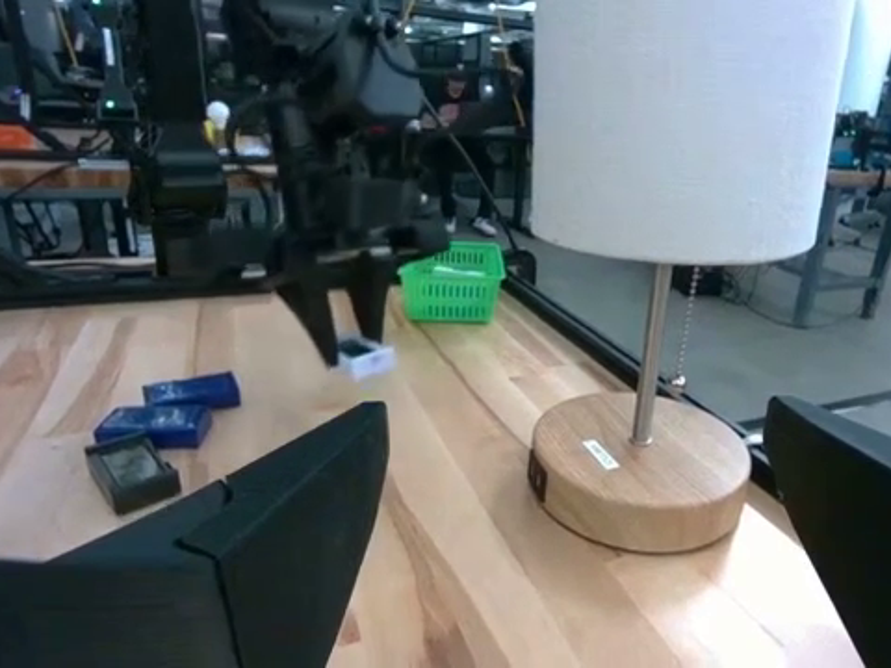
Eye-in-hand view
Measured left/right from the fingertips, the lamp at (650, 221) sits 0.042 m to the right.
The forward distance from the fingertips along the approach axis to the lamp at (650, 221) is 0.175 m.
